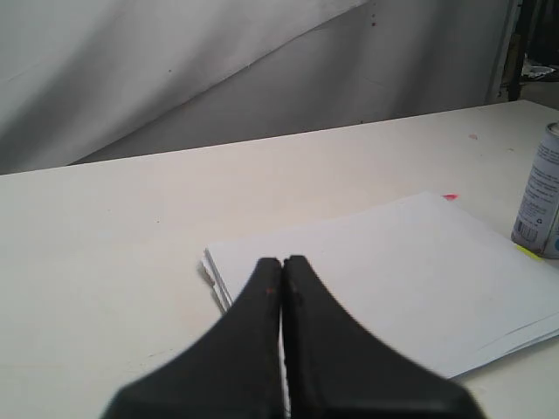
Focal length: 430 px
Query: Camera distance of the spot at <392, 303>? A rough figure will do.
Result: 39 centimeters
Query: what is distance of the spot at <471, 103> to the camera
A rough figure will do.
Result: 121 centimeters
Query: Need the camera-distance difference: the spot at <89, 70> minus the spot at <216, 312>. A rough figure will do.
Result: 36 centimeters
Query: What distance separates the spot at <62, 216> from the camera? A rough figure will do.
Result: 52 centimeters
